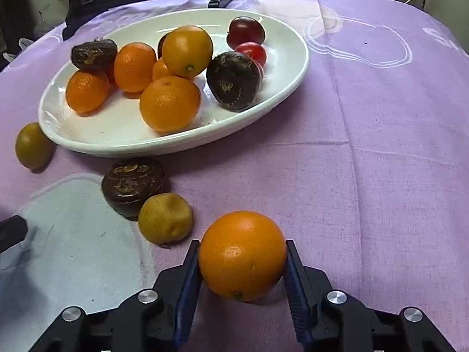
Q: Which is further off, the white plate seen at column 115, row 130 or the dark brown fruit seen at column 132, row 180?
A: the white plate
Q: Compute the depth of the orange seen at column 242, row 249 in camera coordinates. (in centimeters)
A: approximately 9.7 centimeters
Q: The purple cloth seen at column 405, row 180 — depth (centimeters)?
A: approximately 15.2 centimeters
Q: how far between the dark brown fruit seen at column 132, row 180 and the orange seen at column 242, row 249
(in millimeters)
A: approximately 80 millimeters
